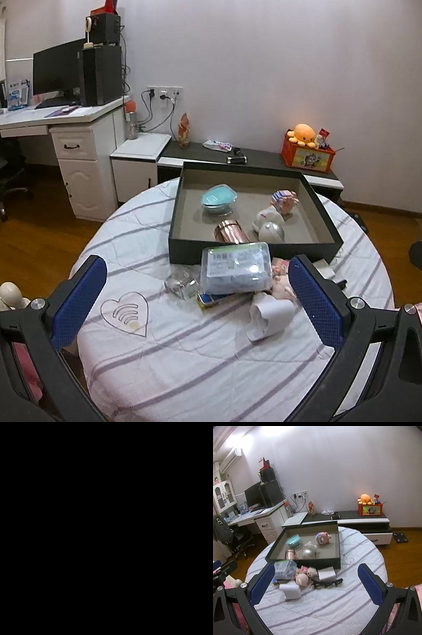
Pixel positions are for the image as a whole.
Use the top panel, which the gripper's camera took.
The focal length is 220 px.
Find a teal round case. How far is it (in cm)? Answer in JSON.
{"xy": [218, 199], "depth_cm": 40.4}
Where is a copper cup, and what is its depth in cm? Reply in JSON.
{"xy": [231, 232], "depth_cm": 32.7}
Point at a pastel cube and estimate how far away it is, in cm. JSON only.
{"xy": [284, 201], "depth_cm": 40.3}
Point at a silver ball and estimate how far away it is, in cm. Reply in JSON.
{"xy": [271, 231], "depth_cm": 32.6}
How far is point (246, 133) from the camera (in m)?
1.45
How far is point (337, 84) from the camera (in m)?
1.14
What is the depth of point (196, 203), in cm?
44.7
